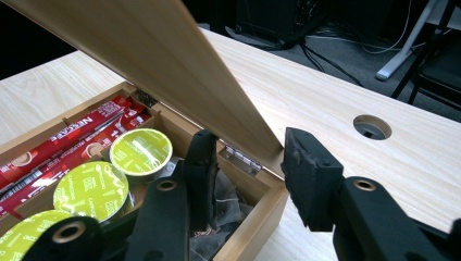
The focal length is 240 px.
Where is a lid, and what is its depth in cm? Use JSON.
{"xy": [141, 35], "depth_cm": 4.2}
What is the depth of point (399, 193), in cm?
25.9
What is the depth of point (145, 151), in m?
0.210
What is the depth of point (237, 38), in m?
1.833
